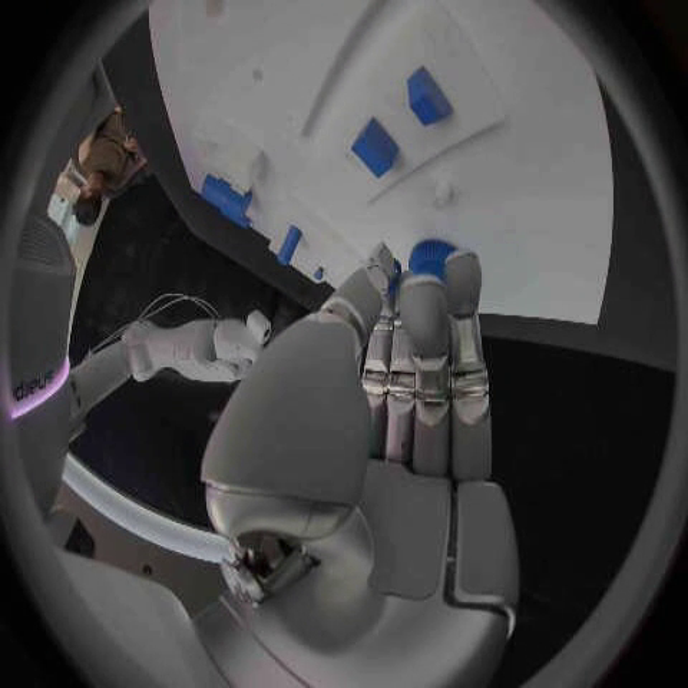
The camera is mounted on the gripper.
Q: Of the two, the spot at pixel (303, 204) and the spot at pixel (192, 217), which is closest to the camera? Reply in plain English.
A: Looks like the spot at pixel (303, 204).
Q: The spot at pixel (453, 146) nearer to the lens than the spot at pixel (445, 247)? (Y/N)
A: Y
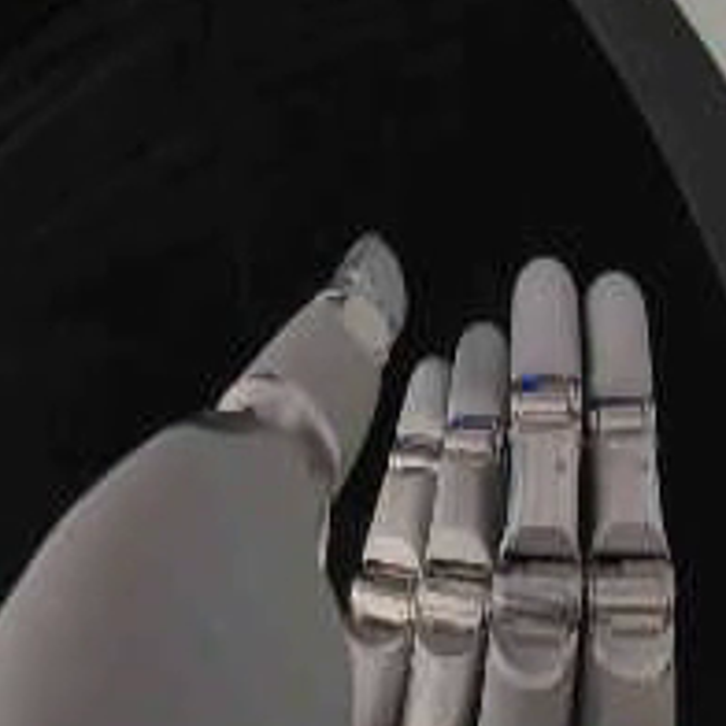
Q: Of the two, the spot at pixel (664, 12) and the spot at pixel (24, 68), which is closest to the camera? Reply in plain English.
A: Looks like the spot at pixel (664, 12).
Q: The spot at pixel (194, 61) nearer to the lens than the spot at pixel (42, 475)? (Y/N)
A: N
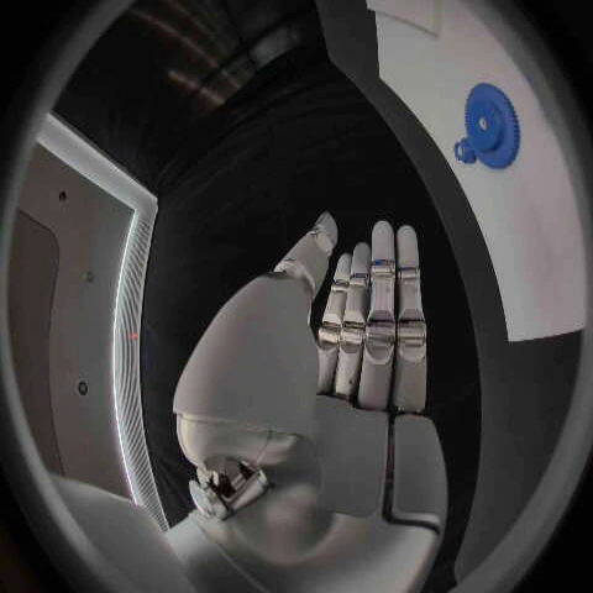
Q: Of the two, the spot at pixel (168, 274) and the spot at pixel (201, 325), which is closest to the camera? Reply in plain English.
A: Looks like the spot at pixel (201, 325).
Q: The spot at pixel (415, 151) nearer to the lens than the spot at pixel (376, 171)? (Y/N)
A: Y
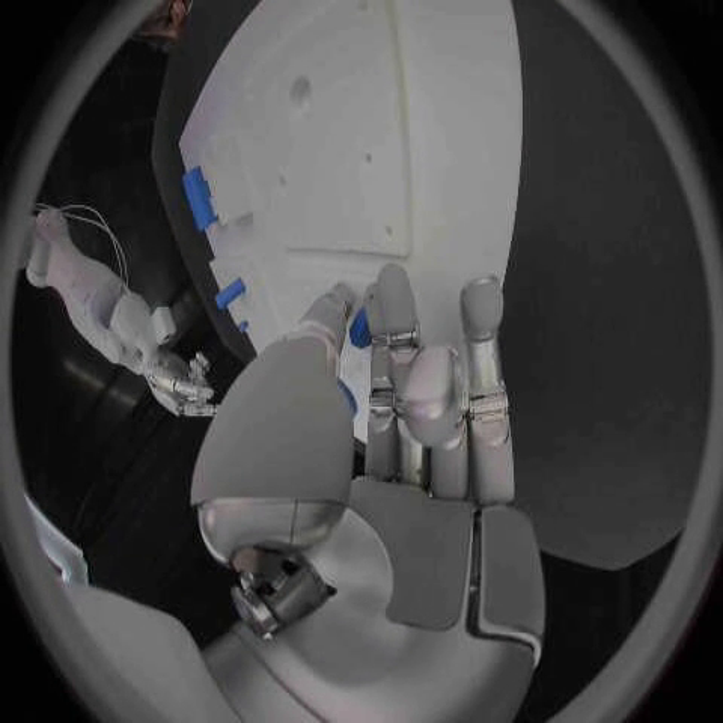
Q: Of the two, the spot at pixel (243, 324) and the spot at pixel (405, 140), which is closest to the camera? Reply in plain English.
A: Looks like the spot at pixel (405, 140).
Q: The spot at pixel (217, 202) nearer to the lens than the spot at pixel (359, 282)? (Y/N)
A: N
